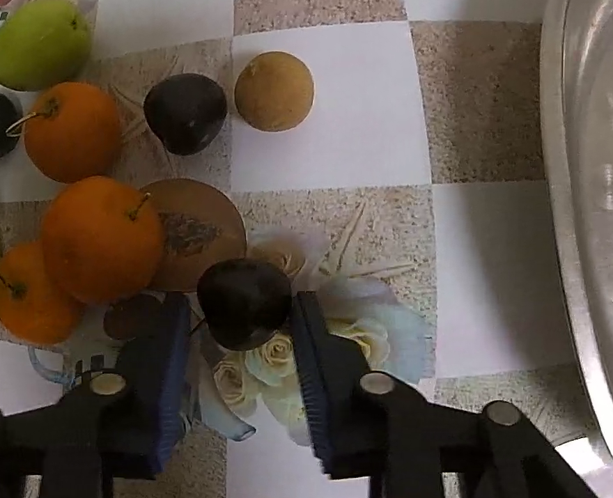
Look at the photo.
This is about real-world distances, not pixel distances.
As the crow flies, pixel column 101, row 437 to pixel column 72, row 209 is 72 mm.
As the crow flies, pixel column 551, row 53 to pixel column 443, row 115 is 44 mm.
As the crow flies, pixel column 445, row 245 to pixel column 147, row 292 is 99 mm.
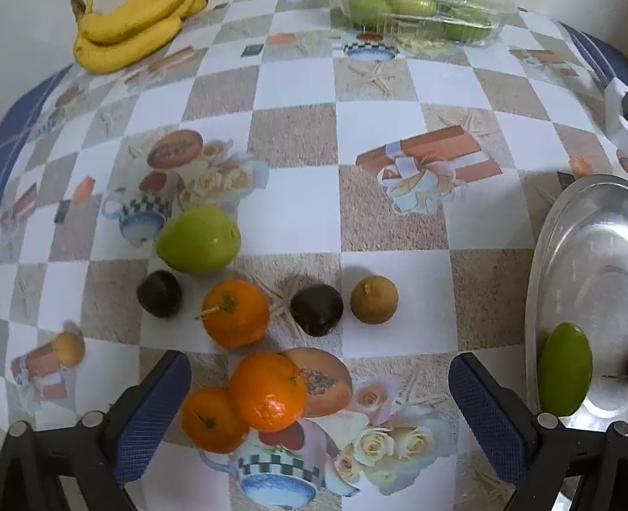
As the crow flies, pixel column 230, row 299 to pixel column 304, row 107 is 156 mm.
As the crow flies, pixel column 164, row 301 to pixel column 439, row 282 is 160 mm.
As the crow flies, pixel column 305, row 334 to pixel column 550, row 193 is 200 mm.
